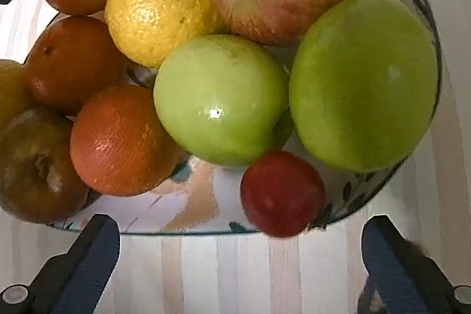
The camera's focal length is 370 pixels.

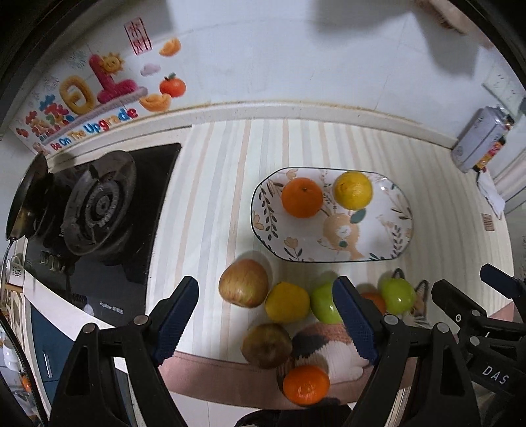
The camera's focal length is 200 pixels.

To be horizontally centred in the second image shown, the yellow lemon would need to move left.
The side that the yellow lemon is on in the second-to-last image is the left.
